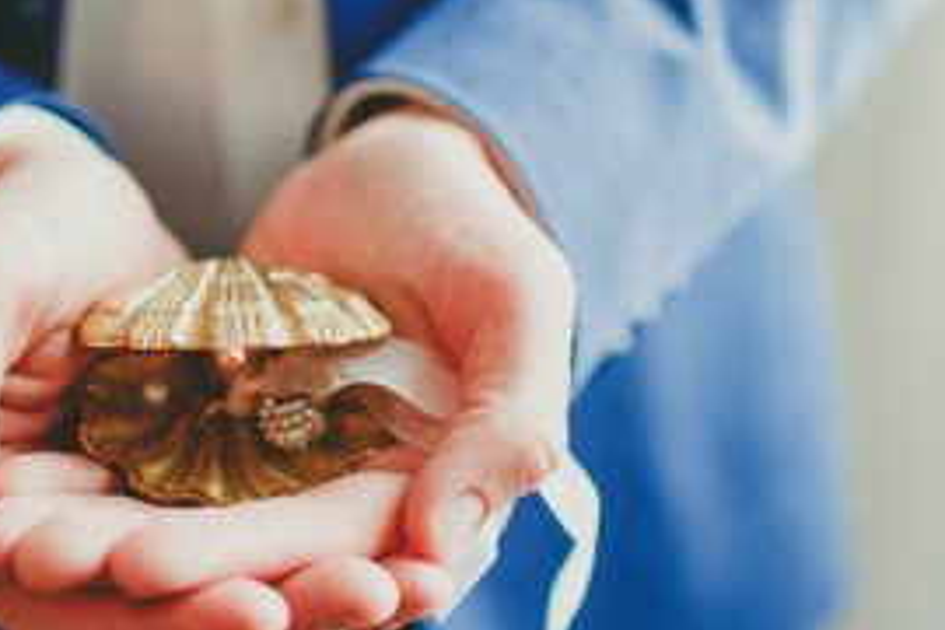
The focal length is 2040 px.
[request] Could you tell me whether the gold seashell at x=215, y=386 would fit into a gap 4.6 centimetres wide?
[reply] no
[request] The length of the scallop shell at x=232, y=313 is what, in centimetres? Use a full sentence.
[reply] Measured end to end, the scallop shell at x=232, y=313 is approximately 7.0 centimetres.
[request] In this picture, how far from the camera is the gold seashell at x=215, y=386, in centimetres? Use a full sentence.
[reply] Relative to the camera, the gold seashell at x=215, y=386 sits at a depth of 49.2 centimetres.
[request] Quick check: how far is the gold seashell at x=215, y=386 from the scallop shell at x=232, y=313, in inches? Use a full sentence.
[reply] In the real scene, the gold seashell at x=215, y=386 and the scallop shell at x=232, y=313 are separated by 1.0 inches, point to point.
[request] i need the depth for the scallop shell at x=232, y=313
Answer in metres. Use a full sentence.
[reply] Along the camera's viewing axis, the scallop shell at x=232, y=313 is 0.476 metres out.
